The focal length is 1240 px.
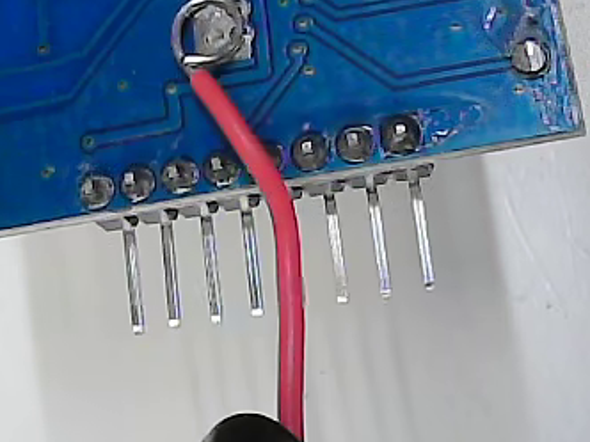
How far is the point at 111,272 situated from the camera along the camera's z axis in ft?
0.761

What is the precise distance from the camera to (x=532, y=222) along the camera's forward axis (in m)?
0.216

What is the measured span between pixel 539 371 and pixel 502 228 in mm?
27

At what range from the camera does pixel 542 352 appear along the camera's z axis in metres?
0.211

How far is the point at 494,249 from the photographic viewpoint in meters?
0.216

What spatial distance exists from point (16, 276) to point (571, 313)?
0.350 ft

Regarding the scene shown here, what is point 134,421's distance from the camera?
22.5cm

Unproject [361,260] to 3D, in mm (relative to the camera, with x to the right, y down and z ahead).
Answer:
(12, 7, 221)

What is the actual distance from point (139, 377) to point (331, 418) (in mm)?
37

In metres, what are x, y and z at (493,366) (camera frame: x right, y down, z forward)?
(0.034, 0.026, 0.212)

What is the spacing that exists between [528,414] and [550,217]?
0.035 meters

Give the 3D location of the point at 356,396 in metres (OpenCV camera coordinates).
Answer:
(0.011, 0.031, 0.216)

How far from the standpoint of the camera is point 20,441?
0.229 meters

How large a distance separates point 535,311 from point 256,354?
5.1 cm

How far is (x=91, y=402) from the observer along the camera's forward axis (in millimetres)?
227

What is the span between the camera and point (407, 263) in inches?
8.63

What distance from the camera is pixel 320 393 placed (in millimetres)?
218
